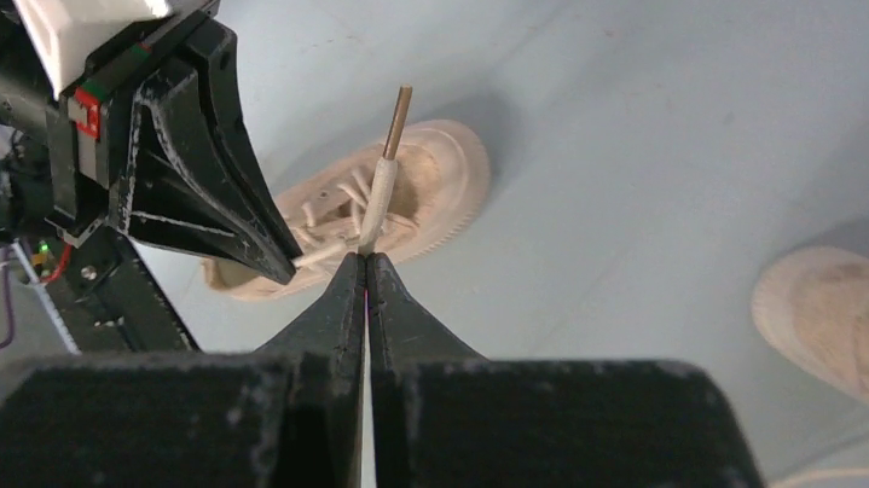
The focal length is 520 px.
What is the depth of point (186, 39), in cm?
18.6
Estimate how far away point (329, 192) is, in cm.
40.0
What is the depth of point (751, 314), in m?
0.359
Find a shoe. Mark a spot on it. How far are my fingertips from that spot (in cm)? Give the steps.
Where the fingertips would meet: at (365, 261), depth ≈ 14.9 cm
Shoe: at (814, 301), depth ≈ 30.0 cm
Ahead = object depth - fingertip depth = 30.0 - 14.9 = 15.1 cm
Right of the fingertips ≈ 26.0 cm
Down from the fingertips ≈ 4.2 cm
Distance = √(ahead² + right² + down²) = √(15.1² + 26.0² + 4.2²) = 30.4 cm
